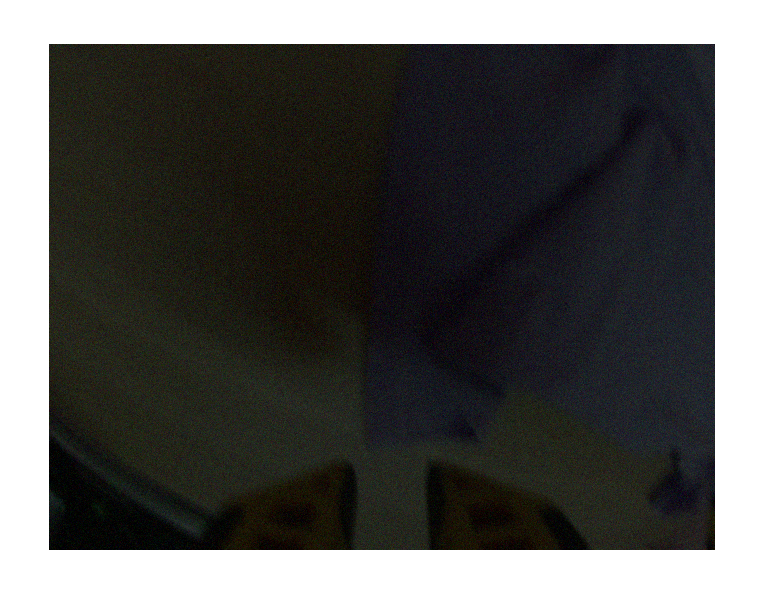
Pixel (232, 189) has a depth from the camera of 3.9 in.
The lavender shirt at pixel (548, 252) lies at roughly 4.6 in from the camera.
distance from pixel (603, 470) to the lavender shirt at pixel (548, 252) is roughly 6.6 in
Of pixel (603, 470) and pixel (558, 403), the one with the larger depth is pixel (603, 470).
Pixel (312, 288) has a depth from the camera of 4.4 in.
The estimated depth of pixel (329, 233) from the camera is 4.2 in.
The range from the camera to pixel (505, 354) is 4.7 in.
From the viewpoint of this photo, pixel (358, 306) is 4.6 in away.
